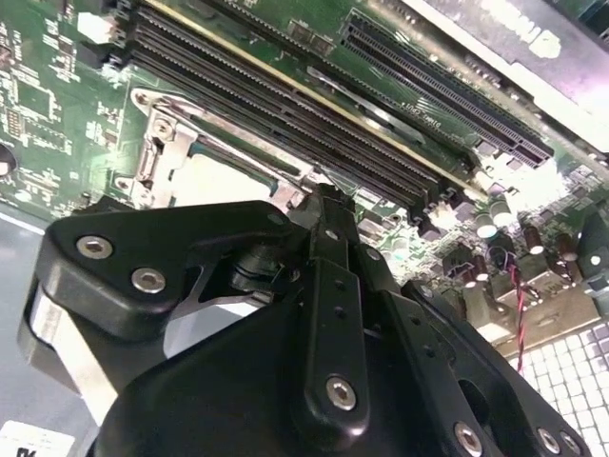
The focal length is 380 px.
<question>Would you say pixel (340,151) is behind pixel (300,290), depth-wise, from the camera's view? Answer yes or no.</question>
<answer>Yes</answer>
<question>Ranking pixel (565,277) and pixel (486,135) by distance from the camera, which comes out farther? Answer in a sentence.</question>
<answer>Looking at pixel (565,277) and pixel (486,135), the one further back is pixel (565,277).</answer>
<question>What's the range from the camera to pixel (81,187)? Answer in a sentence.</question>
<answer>The distance from the camera to pixel (81,187) comes out to 202 millimeters.</answer>
